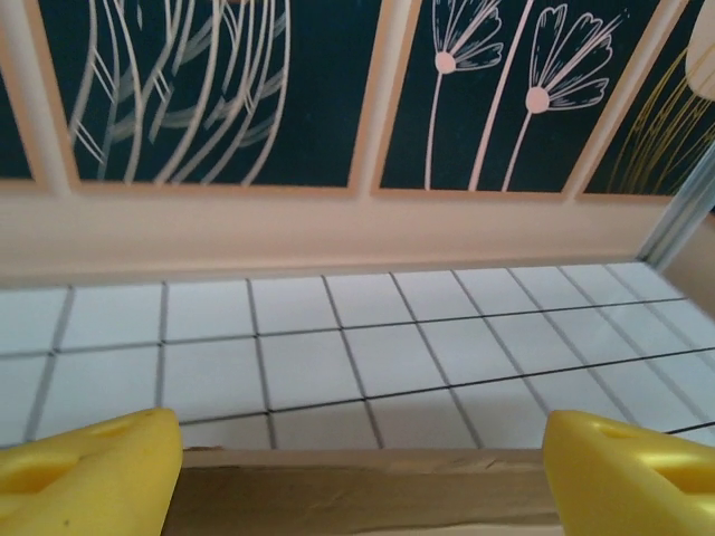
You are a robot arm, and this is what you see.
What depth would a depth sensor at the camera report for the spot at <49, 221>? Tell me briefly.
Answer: Maybe 19.5 inches.
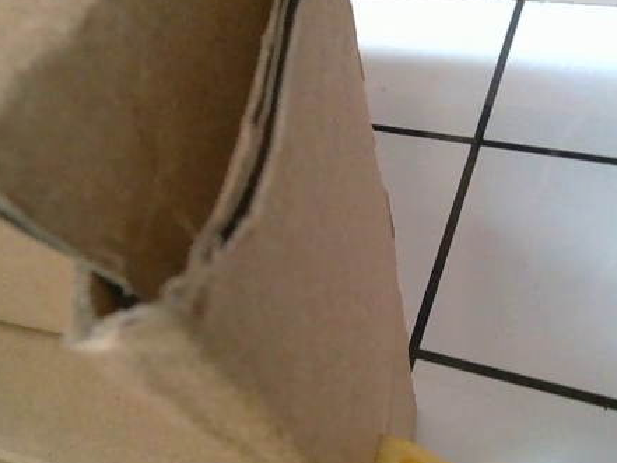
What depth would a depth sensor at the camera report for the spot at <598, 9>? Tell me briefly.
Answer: Maybe 10.5 inches.
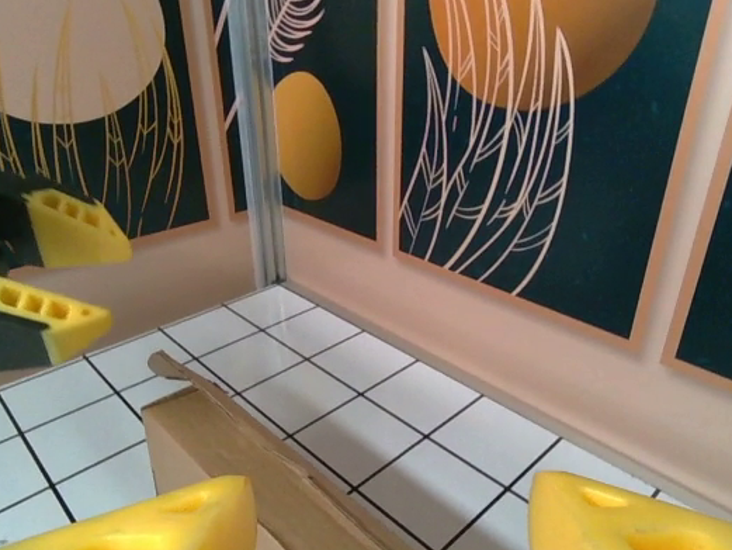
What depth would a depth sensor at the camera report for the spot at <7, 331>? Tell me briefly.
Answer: Maybe 11.2 inches.
